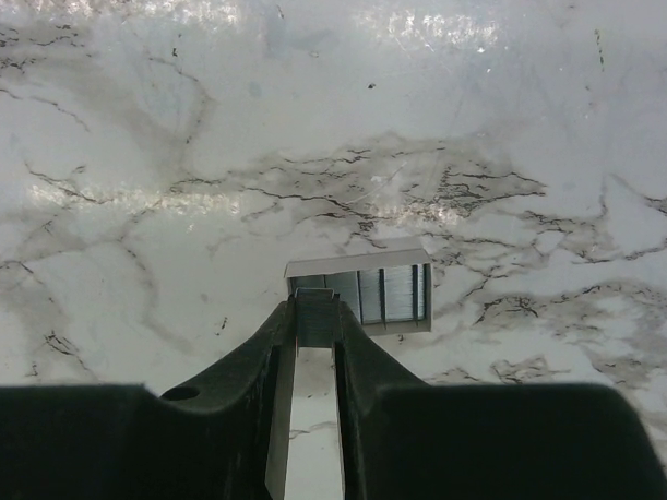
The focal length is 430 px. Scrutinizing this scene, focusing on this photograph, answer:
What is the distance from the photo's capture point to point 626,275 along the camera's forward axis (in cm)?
17.4

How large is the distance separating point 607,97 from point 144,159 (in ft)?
0.530

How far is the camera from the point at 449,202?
0.523 feet

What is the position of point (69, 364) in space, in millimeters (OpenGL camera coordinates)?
(-114, -49, -182)

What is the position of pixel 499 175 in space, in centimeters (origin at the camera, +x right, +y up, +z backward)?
(6.0, 2.7, -15.6)

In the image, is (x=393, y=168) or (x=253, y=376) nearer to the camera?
(x=253, y=376)

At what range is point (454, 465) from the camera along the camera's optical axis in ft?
0.099

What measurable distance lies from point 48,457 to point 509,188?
158 mm

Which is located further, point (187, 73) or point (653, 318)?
point (653, 318)

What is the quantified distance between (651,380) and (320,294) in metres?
0.165

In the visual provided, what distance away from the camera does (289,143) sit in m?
0.149

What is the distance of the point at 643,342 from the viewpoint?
0.187 metres

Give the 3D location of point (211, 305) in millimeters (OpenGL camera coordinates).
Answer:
(-50, -22, -173)

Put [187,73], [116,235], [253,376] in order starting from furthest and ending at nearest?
[116,235] → [187,73] → [253,376]

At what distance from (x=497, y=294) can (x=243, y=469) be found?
0.141m

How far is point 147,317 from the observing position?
0.174m

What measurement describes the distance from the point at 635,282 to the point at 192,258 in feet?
0.589

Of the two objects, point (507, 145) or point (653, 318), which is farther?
point (653, 318)

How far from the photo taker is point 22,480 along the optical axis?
3.0 cm

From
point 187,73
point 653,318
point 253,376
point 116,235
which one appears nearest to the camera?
point 253,376

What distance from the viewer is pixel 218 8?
132 mm

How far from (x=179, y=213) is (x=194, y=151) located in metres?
0.024

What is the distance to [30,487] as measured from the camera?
2.9cm
